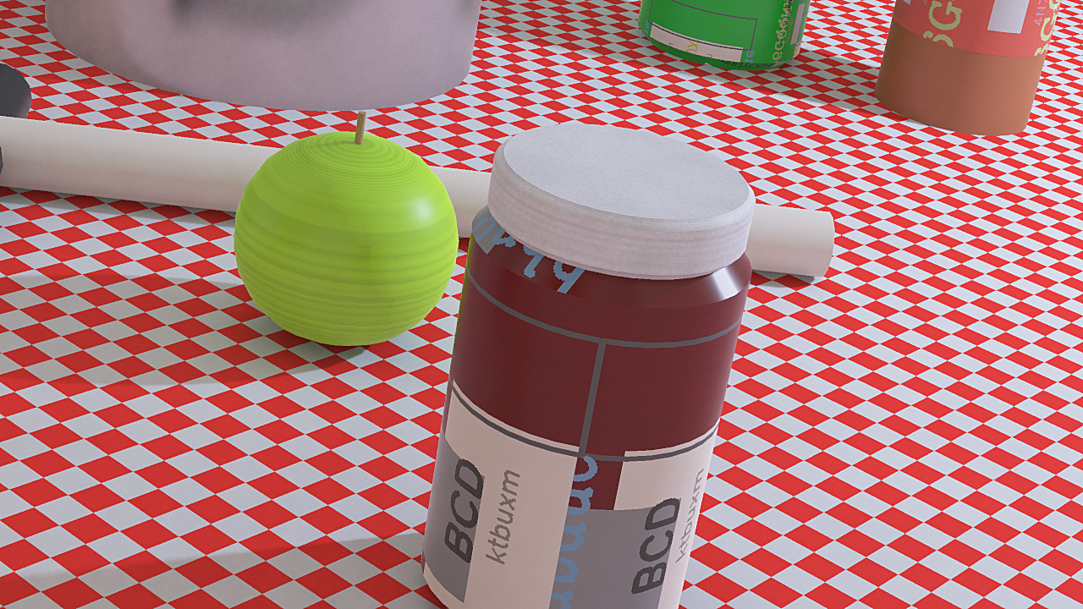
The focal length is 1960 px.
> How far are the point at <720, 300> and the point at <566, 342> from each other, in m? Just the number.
0.037
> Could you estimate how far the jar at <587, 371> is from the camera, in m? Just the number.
0.451
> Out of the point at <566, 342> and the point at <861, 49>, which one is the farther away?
point at <861, 49>
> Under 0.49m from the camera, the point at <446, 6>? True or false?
false
